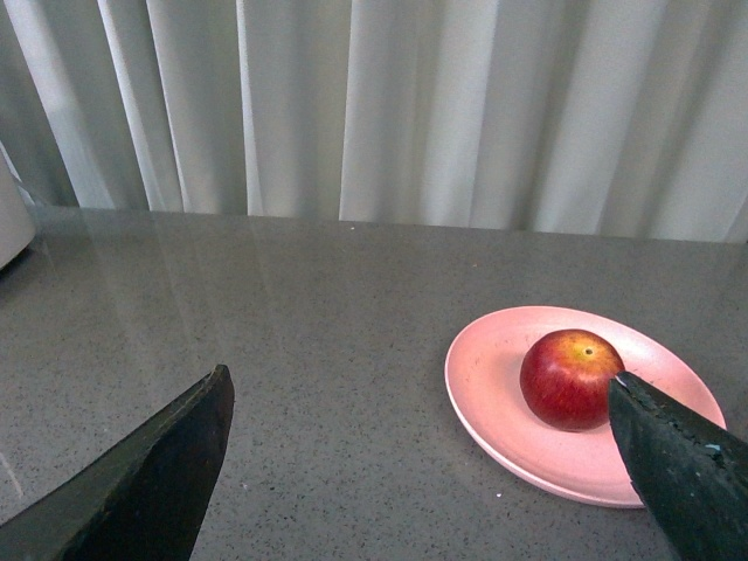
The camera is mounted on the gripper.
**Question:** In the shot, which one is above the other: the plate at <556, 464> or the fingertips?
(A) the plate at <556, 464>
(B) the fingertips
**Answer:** (B)

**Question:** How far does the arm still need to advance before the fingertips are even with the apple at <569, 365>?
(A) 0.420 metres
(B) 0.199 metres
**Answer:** (B)

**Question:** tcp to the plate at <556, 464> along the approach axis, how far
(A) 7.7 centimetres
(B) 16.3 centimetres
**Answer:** (B)

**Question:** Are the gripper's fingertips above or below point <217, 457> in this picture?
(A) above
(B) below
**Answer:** (A)

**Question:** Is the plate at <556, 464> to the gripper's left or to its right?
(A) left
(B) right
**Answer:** (B)

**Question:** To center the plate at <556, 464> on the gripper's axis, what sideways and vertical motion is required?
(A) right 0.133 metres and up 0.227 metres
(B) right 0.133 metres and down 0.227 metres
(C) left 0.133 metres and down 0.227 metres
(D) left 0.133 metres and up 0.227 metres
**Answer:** (B)

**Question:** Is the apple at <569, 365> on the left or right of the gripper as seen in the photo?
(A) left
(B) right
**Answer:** (B)

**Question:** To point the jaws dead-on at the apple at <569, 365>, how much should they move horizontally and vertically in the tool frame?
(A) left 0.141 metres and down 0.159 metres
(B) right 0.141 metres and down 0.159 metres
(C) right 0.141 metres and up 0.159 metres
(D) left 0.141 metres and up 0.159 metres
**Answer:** (B)

